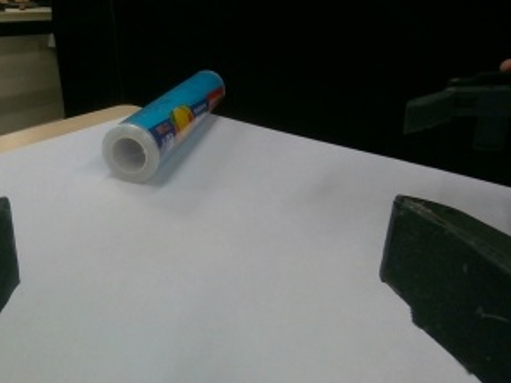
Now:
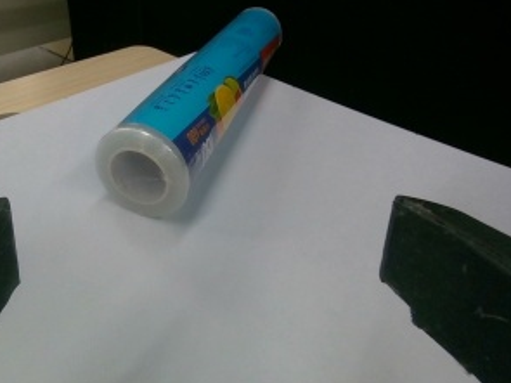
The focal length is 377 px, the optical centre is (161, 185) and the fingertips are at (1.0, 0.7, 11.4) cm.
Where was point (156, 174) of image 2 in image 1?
[139, 150]
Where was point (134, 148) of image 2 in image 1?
[127, 135]
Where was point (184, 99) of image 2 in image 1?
[154, 112]
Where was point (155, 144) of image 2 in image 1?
[139, 132]
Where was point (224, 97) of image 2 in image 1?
[180, 115]
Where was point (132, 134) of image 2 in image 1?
[125, 127]
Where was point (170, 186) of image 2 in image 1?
[148, 157]
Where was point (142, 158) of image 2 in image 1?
[131, 142]
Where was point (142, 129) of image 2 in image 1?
[130, 123]
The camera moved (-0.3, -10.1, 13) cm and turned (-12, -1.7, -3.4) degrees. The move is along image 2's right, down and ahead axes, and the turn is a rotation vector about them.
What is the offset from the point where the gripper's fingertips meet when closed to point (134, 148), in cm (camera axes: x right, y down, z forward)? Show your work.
Match in image 1: (127, 135)
Lens distortion: small
Without the rotation = (127, 135) rotated by (12, 1.7, 3.4) degrees = (142, 50)
Parallax in y = 50 - 148 = -98 px
Pixels from centre = 50 - 185 = -135 px
Depth = (focal length * move down - pixels from centre * move ahead) / parallax = (377 * (-10.1) - (-135) * 13) / (-98) = (-3807.7 - (-1755)) / (-98) = -2052.7 / (-98) = 20.9 cm
Right of the camera = (x - centre x) * depth / focal length = (134 - 161) * 20.9 / 377 = -1.5 cm
Down from the camera = (y - centre y) * depth / focal length = (148 - 185) * 20.9 / 377 = -2.1 cm
From the fingertips = (right, down, depth) - fingertips = (-1.5, -2.1, 20.9) - (1.0, 0.7, 11.4) = (-2.5, -2.8, 9.5) cm
Between the fingers? no
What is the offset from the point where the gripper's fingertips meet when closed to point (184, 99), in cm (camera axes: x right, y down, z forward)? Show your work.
Match in image 1: (154, 112)
Lens distortion: small
Without the rotation = (154, 112) rotated by (12, 1.7, 3.4) degrees = (172, 25)
Parallax in y = 25 - 99 = -74 px
Pixels from centre = 25 - 185 = -160 px
Depth = (focal length * move down - pixels from centre * move ahead) / parallax = (377 * (-10.1) - (-160) * 13) / (-74) = (-3807.7 - (-2080)) / (-74) = -1727.7 / (-74) = 23.3 cm
Right of the camera = (x - centre x) * depth / focal length = (184 - 161) * 23.3 / 377 = 1.4 cm
Down from the camera = (y - centre y) * depth / focal length = (99 - 185) * 23.3 / 377 = -5.3 cm
From the fingertips = (right, down, depth) - fingertips = (1.4, -5.3, 23.3) - (1.0, 0.7, 11.4) = (0.4, -6.0, 11.9) cm
Between the fingers? no
